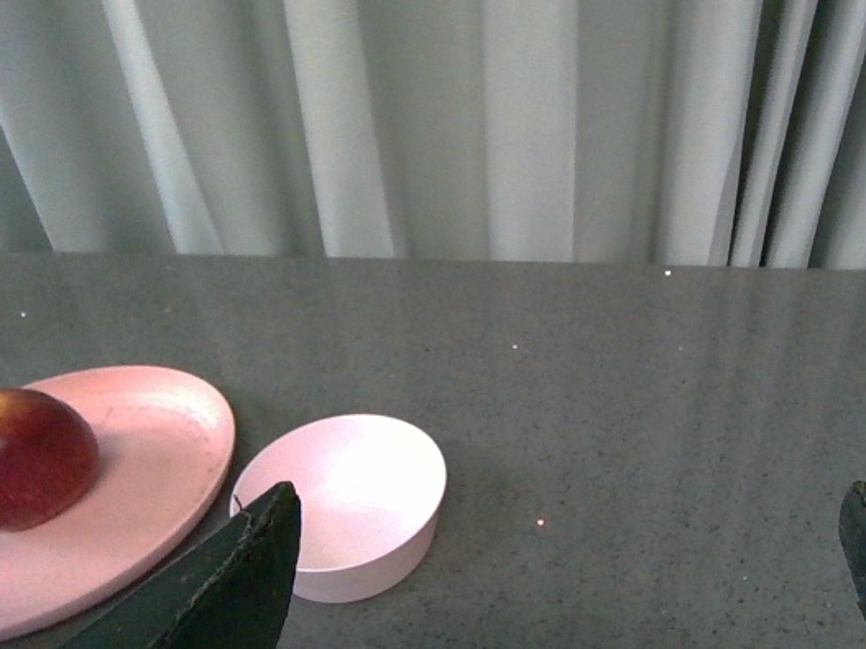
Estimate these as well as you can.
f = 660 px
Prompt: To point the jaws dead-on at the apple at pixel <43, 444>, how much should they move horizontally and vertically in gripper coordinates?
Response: Shift 29 cm left and 17 cm down.

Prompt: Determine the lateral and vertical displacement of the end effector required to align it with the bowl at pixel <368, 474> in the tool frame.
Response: The gripper should go 11 cm left and 22 cm down.

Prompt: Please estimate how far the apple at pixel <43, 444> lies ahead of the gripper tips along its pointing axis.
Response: 23 cm ahead.

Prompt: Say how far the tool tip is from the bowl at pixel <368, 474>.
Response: About 35 cm straight-line.

